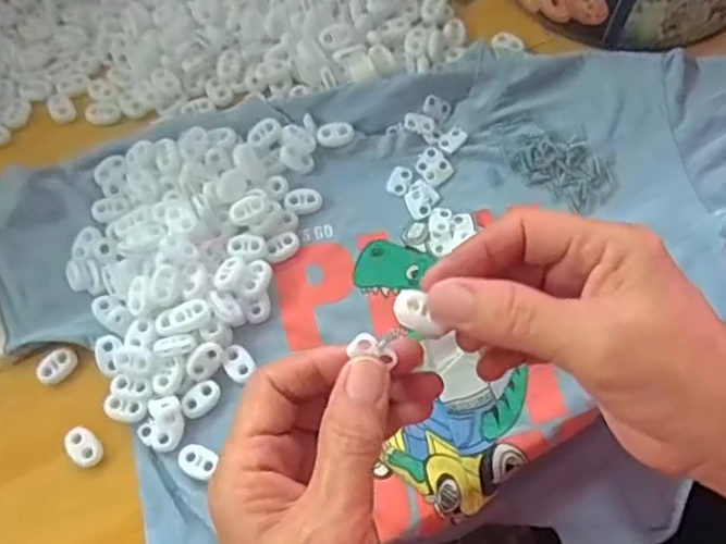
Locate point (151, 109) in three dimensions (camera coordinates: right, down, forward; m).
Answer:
(-0.136, -0.105, 0.427)

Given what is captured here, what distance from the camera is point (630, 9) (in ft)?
1.30

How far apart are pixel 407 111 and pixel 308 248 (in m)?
0.11

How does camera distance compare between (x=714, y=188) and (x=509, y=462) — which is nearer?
(x=509, y=462)

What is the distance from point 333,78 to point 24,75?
0.21m

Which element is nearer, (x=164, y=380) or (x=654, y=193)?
(x=164, y=380)

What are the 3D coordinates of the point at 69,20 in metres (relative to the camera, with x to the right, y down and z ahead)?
(-0.202, -0.173, 0.454)

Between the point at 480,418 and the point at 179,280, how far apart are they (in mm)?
178

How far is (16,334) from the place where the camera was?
369mm

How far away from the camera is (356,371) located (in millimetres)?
246

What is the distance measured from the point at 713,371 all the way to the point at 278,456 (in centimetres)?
15.4

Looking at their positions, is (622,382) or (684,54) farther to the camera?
(684,54)

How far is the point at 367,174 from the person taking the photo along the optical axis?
0.40 meters

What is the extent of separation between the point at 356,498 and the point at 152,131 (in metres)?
0.29

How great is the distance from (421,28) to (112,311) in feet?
0.86

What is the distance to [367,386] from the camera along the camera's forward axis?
242 mm

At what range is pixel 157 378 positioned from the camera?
0.35 metres

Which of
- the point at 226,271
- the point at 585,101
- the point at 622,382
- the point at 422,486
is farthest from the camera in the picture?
the point at 585,101

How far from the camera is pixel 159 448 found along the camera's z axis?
13.54 inches

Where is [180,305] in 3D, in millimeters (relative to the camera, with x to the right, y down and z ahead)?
(-100, 18, 360)

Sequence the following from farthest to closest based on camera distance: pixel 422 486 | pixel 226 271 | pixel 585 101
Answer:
pixel 585 101 > pixel 226 271 > pixel 422 486

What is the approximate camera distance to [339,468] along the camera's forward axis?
226 millimetres

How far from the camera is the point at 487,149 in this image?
403 mm
